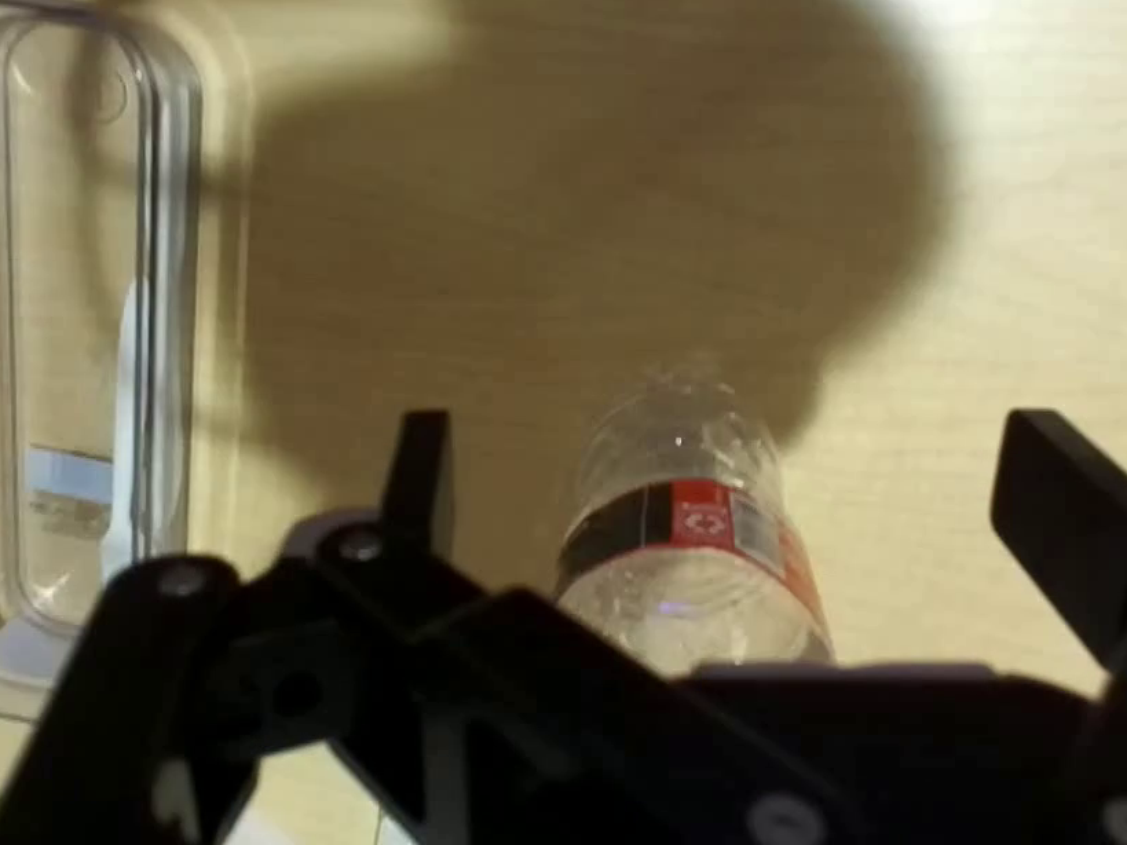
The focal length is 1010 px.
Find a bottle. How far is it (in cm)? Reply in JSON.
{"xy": [685, 571], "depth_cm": 21.0}
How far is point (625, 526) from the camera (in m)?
0.227
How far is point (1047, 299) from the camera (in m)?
0.334
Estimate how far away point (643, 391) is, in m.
0.359
